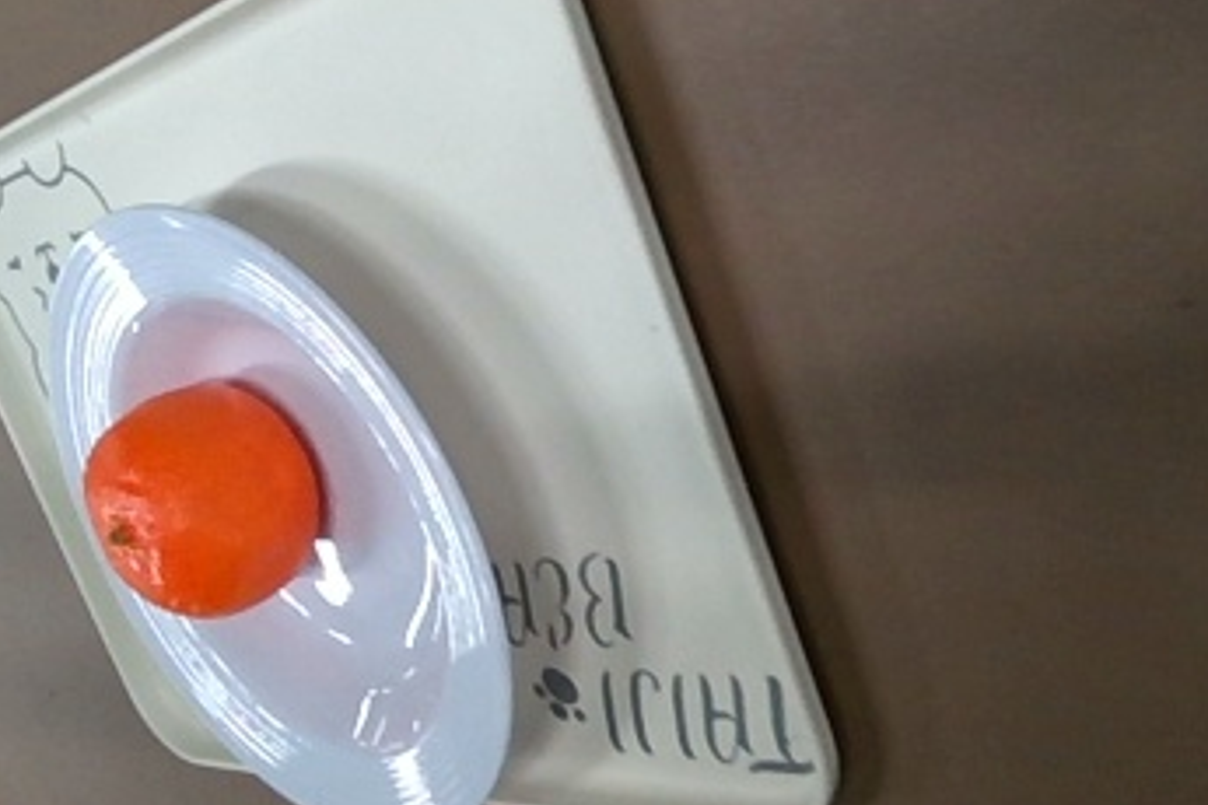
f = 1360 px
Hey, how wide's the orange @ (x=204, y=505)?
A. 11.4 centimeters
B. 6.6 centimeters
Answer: B
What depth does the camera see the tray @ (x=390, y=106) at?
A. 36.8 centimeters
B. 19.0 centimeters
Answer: A
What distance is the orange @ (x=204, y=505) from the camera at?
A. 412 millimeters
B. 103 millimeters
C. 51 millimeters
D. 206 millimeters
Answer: A
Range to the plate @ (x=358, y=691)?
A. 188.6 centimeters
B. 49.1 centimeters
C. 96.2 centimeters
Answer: B
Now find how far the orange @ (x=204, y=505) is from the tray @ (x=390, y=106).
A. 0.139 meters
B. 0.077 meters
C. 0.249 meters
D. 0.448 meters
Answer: A
